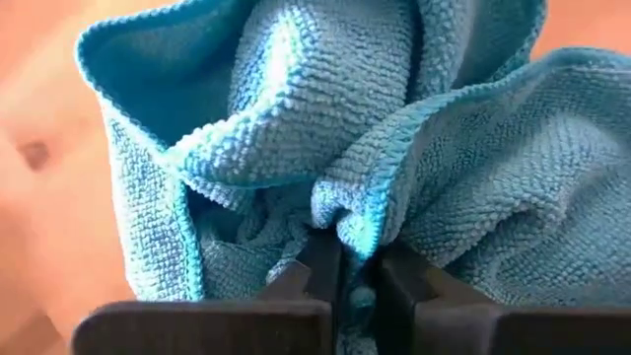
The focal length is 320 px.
depth at point (x=136, y=70)	0.086 metres
3D dist point (x=430, y=26) to point (x=427, y=37)	0.003 metres
point (x=363, y=93) observed depth	0.080 metres
point (x=136, y=70) / point (x=376, y=158) distance	0.068 metres
point (x=430, y=26) camera range	0.084 metres
